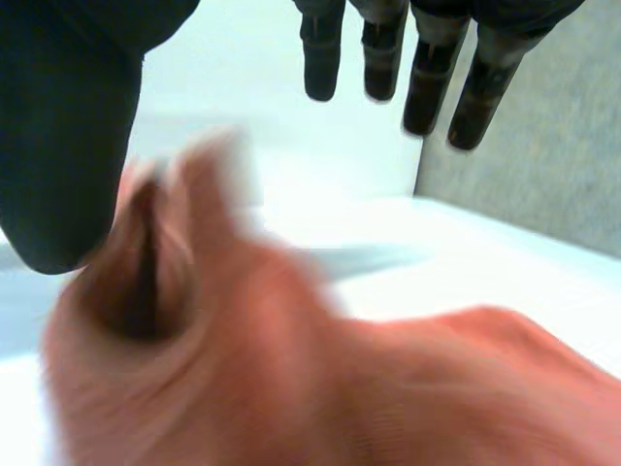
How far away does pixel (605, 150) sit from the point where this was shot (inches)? Estimated at 24 inches.
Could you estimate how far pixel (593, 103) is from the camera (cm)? 62 centimetres from the camera.
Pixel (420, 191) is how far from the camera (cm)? Somewhere near 93 centimetres.
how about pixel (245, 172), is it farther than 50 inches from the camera No
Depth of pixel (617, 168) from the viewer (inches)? Around 23 inches.
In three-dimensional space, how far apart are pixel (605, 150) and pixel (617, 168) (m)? Roughly 0.03 metres in a straight line.
